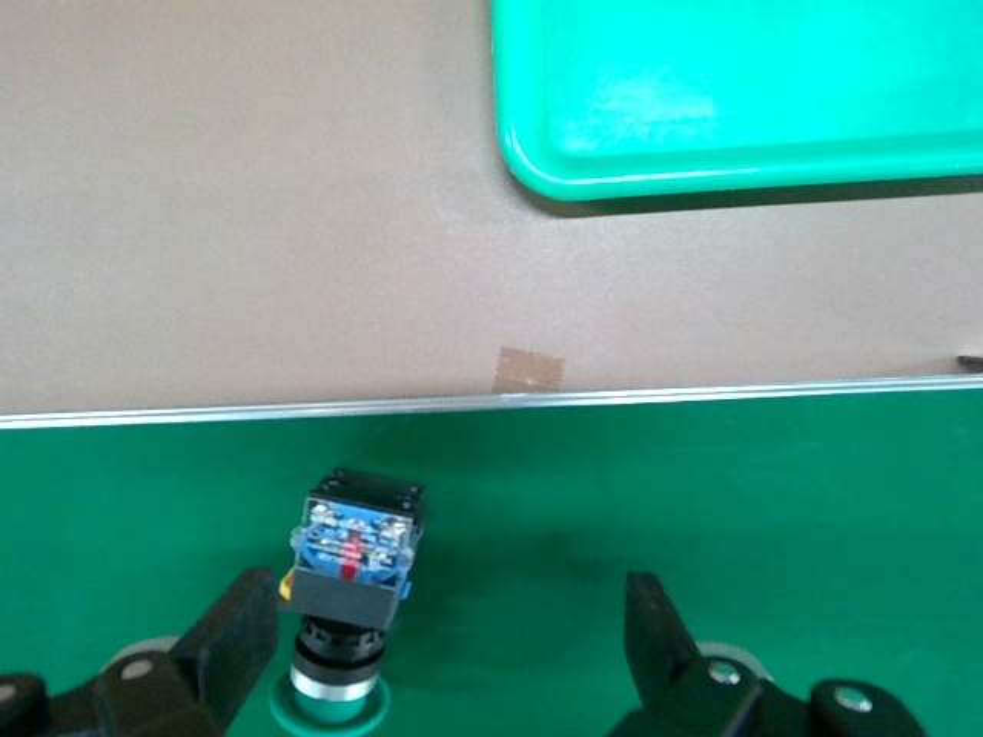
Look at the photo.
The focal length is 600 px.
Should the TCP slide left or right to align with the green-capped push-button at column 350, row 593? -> Left.
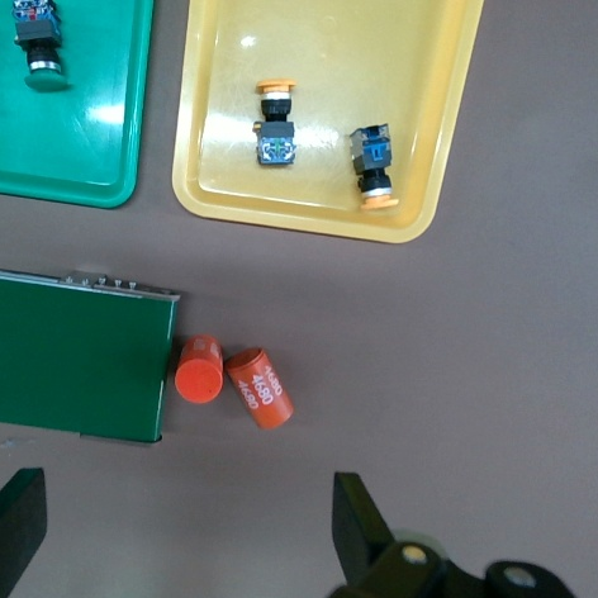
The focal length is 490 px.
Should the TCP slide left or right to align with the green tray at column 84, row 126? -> Left.
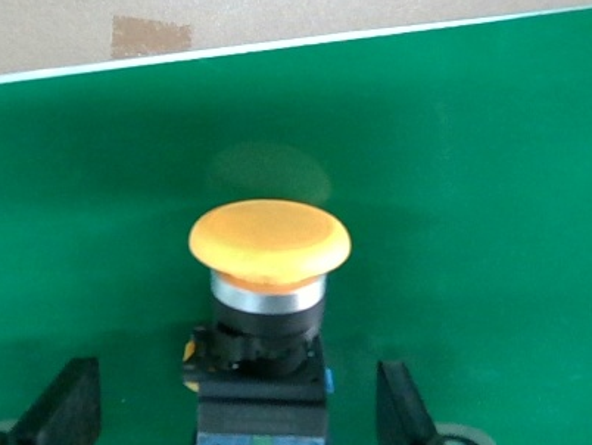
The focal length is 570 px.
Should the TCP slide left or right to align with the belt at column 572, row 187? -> Right.
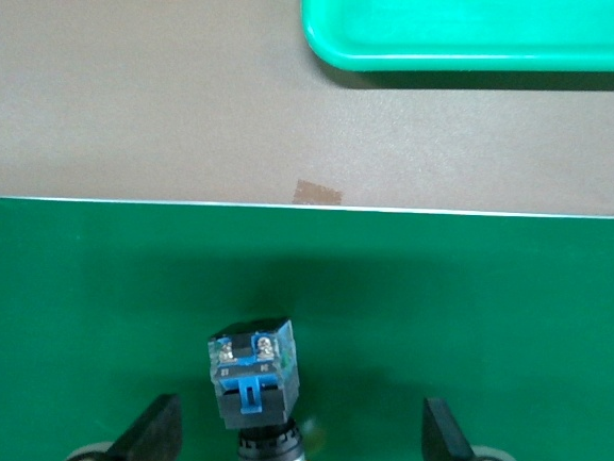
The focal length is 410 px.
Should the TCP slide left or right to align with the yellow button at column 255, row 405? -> Left.
